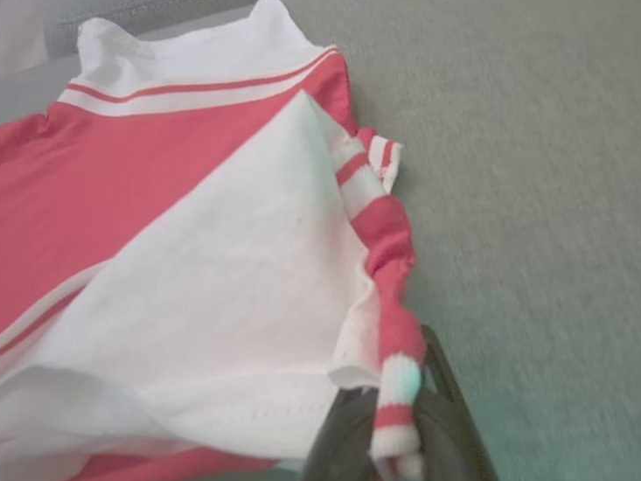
> Tell me the distance from the viewpoint to the point at (589,185).
7 inches
> How much is the distance from the point at (147,311) to the point at (321,147)?
3 inches
> In terms of depth, which comes first from the camera: the point at (133,177) or the point at (119,95)?
the point at (133,177)
> The point at (321,147) is how far from the camera?
6 inches
> is the camera less than 4.4 inches away from the point at (351,115)
(Y/N)
N
> Length of the straight line joining the point at (133,177) and the point at (149,93)?
2 inches
> Which is nearer to us in this shot, the point at (149,93) or the point at (147,311)?
the point at (147,311)
